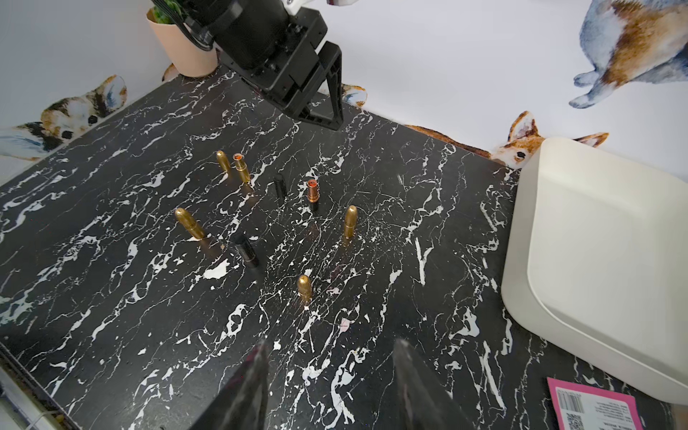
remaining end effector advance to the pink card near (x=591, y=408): 11.6 cm
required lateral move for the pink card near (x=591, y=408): Right
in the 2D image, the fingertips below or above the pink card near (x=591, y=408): Above
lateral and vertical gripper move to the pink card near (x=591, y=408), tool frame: 33.2 cm to the right and 25.6 cm down
